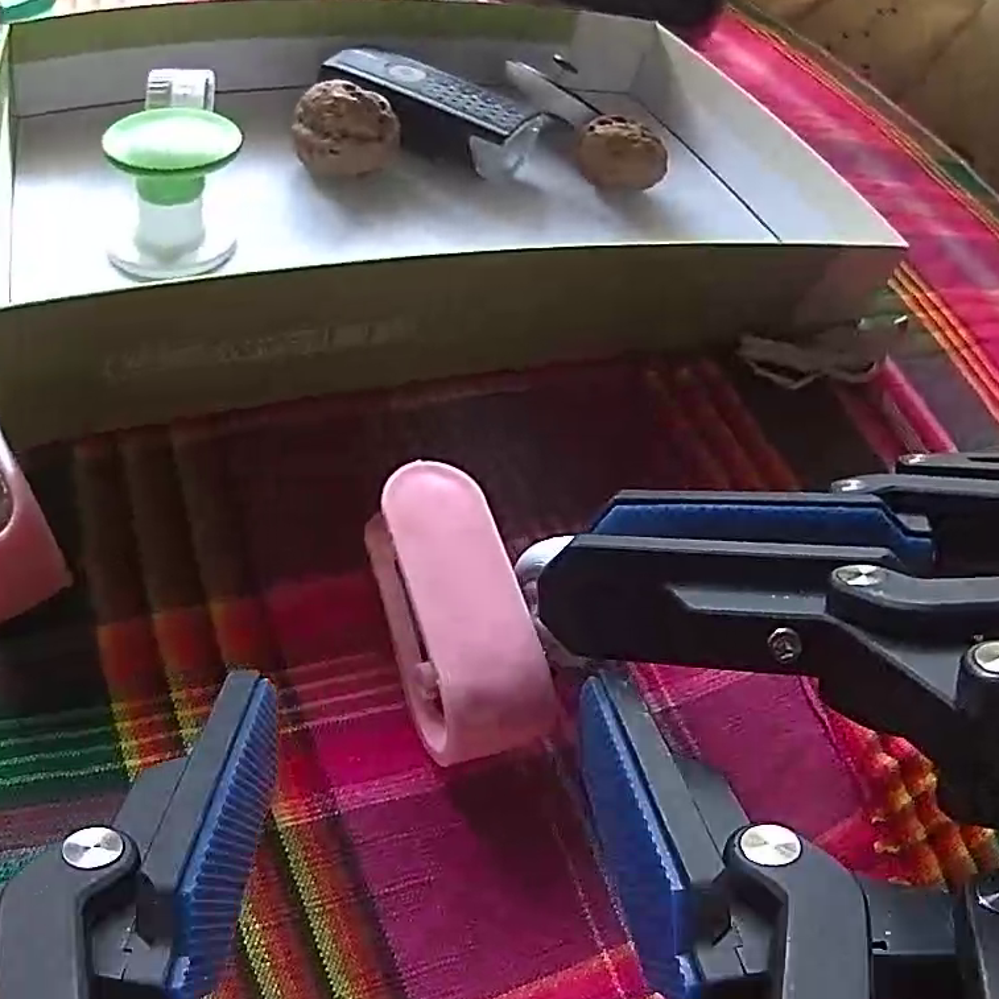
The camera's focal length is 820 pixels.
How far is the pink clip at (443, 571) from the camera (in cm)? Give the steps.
Physical span ≈ 4.9 cm
Endpoints: (412, 462), (498, 757)
Span in the image = √((498 − 412)² + (757 − 462)²) = 307 px
Distance from the camera = focal length × physical span ÷ span in the image = 820 × 4.9 ÷ 307 = 13.1 cm
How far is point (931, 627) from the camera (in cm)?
8.1
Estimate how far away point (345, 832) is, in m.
0.12
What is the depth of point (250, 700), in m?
0.11
